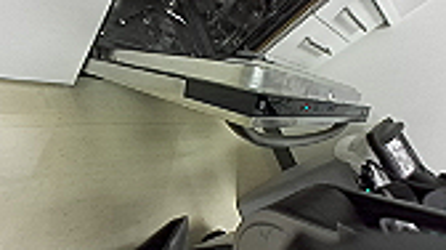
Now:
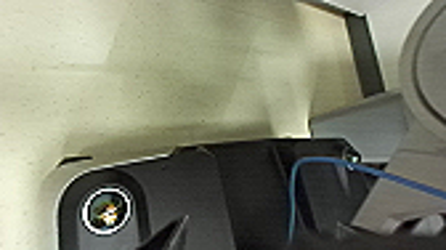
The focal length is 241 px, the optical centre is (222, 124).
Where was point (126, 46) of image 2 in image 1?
[53, 188]
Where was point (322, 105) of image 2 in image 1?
[245, 183]
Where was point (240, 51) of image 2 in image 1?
[164, 159]
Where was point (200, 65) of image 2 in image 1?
[128, 183]
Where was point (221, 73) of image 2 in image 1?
[149, 184]
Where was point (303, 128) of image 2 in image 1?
[232, 210]
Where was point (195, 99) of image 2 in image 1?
[126, 218]
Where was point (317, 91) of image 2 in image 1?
[238, 172]
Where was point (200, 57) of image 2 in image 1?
[127, 175]
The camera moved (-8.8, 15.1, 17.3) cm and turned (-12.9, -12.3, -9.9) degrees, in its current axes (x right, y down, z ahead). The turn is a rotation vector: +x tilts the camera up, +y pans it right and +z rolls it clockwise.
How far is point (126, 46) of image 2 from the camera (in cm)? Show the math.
In image 1: (53, 188)
Lens distortion: small
Corrected for the turn = (53, 188) rotated by (12.9, 12.3, 9.9) degrees = (121, 107)
Disparity in y = 107 - 46 = 61 px
Pixels from centre = 107 - 124 = -17 px
Depth = (focal length * move down - pixels from centre * move ahead) / disparity = (241 * 15.1 - (-17) * 17.3) / 61 = (3639.1 - (-294.1)) / 61 = 3933.2 / 61 = 64.5 cm
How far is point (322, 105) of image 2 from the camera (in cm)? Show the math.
In image 1: (245, 183)
Lens distortion: small
Corrected for the turn = (245, 183) rotated by (12.9, 12.3, 9.9) degrees = (291, 136)
Disparity in x = 291 - 322 = -31 px
Pixels from centre = 291 - 222 = 69 px
Depth = (focal length * move right - pixels from centre * move ahead) / disparity = (241 * (-8.8) - 69 * 17.3) / (-31) = (-2120.8 - 1193.7) / (-31) = -3314.5 / (-31) = 106.9 cm
